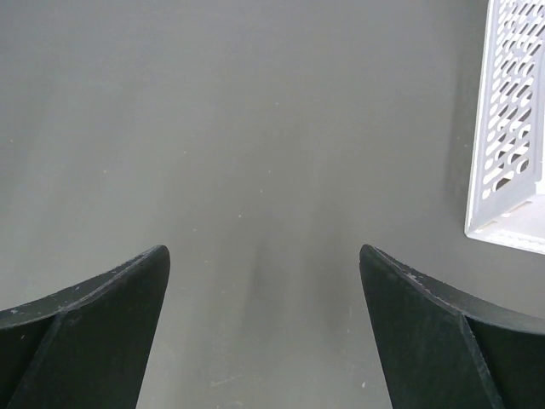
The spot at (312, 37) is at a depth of 332mm.
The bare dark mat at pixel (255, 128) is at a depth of 302mm.
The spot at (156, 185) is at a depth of 292mm.
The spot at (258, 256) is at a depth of 262mm.
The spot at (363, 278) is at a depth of 146mm.
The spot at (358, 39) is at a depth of 326mm.
